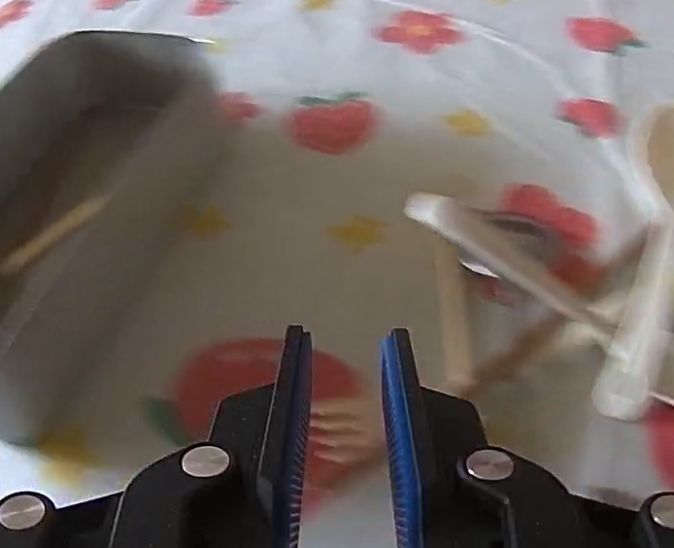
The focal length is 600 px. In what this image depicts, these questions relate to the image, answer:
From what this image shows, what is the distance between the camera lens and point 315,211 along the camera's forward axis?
0.916ft

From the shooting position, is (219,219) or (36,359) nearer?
(36,359)

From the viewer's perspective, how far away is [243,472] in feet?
0.263

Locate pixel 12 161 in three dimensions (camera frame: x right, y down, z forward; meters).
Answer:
(-0.185, -0.059, 0.300)

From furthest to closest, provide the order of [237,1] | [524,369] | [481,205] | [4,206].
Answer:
[237,1], [4,206], [481,205], [524,369]

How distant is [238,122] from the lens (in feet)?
1.063

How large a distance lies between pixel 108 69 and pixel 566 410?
0.300m

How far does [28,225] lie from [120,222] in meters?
0.096

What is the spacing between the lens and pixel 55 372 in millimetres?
210

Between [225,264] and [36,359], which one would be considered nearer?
[36,359]

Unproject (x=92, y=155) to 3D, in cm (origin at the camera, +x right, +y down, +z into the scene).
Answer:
(-13.9, -6.4, 31.6)

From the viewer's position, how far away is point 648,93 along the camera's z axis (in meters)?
0.312

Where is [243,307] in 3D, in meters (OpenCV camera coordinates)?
(-0.039, 0.014, 0.250)

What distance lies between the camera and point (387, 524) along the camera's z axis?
19.1 cm

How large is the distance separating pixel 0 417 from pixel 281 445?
0.165 metres

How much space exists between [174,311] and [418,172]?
133 millimetres

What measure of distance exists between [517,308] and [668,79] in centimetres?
20.7

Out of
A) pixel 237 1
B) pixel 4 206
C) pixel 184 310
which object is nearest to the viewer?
pixel 184 310

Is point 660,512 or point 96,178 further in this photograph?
point 96,178

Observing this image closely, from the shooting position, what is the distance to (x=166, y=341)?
0.242 metres

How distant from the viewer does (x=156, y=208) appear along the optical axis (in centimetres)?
25.5

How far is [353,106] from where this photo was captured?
324mm

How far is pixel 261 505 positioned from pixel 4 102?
297 mm
